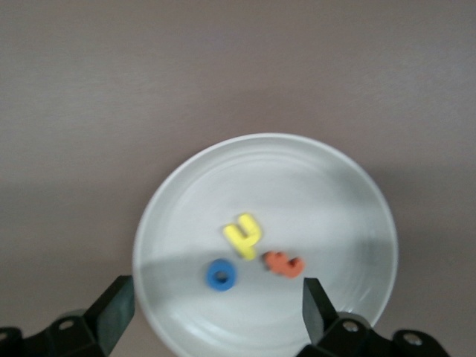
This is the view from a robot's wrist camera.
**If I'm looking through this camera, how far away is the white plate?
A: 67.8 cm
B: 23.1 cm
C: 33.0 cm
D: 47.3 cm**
B

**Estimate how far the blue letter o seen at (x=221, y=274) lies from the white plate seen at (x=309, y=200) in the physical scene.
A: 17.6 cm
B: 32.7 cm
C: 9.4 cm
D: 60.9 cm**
C

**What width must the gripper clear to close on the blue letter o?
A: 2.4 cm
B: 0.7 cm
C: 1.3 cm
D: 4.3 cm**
A

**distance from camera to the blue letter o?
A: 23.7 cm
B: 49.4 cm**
A

